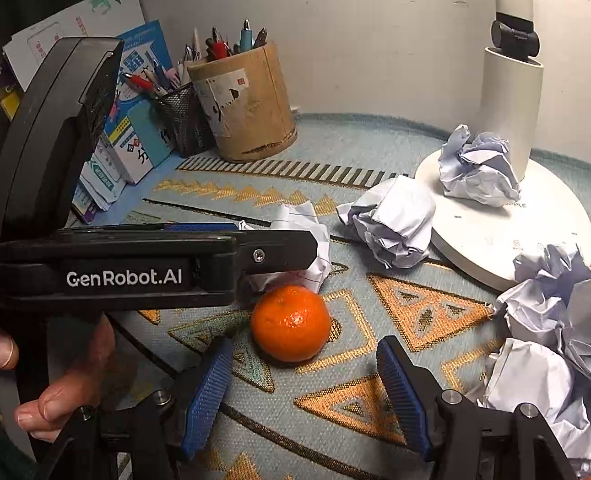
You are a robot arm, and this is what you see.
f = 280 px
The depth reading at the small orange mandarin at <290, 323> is 126 millimeters.
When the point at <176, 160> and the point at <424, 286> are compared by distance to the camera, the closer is the point at <424, 286>.
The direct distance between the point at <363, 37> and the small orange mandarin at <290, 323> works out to 269 millimeters.
